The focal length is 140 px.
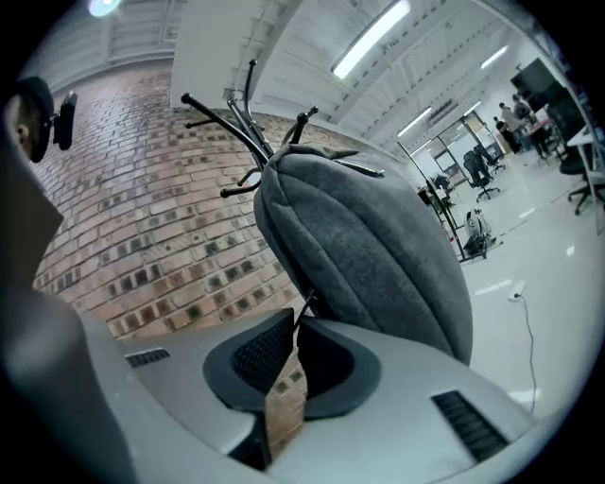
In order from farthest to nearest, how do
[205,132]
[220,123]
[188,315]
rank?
1. [205,132]
2. [188,315]
3. [220,123]

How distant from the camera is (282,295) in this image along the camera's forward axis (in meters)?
0.549

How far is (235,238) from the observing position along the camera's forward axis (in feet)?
1.784

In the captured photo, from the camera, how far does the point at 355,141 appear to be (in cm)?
202.3

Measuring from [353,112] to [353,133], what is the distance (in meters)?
0.377

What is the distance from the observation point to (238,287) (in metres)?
0.480

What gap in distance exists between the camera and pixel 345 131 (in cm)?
196.9

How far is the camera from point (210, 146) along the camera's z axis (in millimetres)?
632

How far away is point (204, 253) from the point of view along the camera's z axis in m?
0.462

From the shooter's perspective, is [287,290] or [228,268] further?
[287,290]

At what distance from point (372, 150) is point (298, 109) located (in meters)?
1.736

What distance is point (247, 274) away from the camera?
515mm

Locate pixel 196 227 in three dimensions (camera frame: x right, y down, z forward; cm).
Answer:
(-40.0, -4.6, 47.7)

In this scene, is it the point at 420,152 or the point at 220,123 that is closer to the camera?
the point at 220,123

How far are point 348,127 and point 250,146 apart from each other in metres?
2.853

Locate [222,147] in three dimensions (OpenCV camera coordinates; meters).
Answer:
(-0.441, -0.521, 0.671)

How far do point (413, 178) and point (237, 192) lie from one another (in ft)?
13.931
